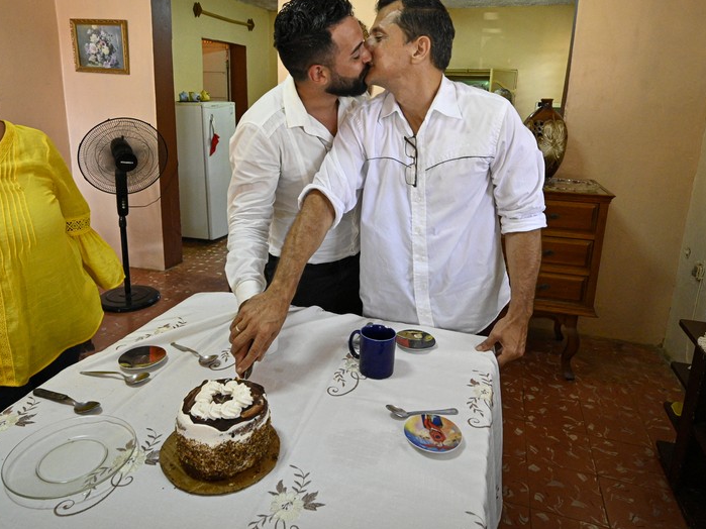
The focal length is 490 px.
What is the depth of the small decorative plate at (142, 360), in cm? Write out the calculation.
Edges: (118, 364), (166, 352)
Actual size across the view ≈ 12.4 cm
Apparent size = √((166 − 118)² + (364 − 352)²) = 49 px
Distance from the camera = focal length × actual size / apparent size = 490 × 12.4 / 49 = 124.0 cm
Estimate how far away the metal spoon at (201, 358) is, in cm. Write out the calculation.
Edges: (170, 345), (220, 360)
Actual size across the view ≈ 13.0 cm
Apparent size = √((220 − 170)² + (360 − 345)²) = 52 px
Distance from the camera = focal length × actual size / apparent size = 490 × 13.0 / 52 = 122.5 cm
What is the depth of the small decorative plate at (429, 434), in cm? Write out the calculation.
Edges: (403, 434), (462, 434)
Actual size across the view ≈ 11.2 cm
Apparent size = 462 − 403 = 59 px
Distance from the camera = focal length × actual size / apparent size = 490 × 11.2 / 59 = 93.0 cm
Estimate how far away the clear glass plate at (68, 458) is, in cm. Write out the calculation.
Edges: (2, 481), (136, 436)
Actual size across the view ≈ 25.7 cm
Apparent size = √((136 − 2)² + (481 − 436)²) = 141 px
Distance from the camera = focal length × actual size / apparent size = 490 × 25.7 / 141 = 89.3 cm
